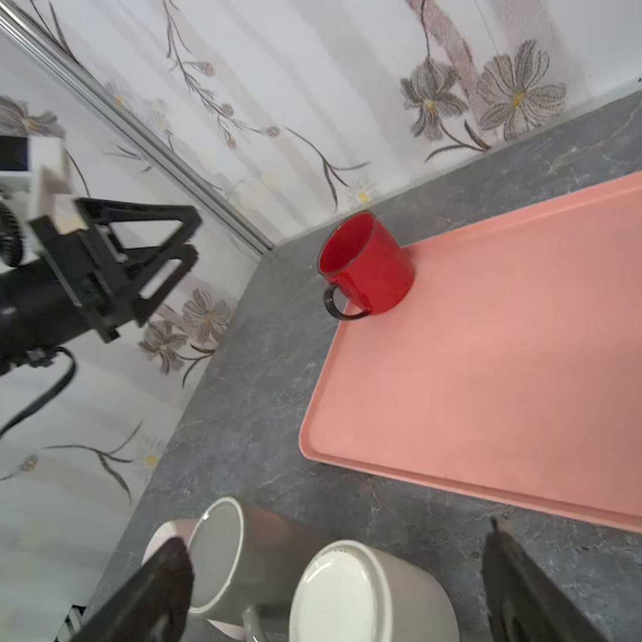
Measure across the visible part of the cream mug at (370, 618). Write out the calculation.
Physical size ~ 11.0 cm
Opposite edges: (289, 618), (456, 618)
Size in the image = 456 - 289 = 167 px
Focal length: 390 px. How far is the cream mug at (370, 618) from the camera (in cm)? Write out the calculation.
Depth = focal length * physical size / size in the image = 390 * 11.0 / 167 = 25.7 cm
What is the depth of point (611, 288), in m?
0.304
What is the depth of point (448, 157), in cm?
58.3
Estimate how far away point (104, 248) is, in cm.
25.4
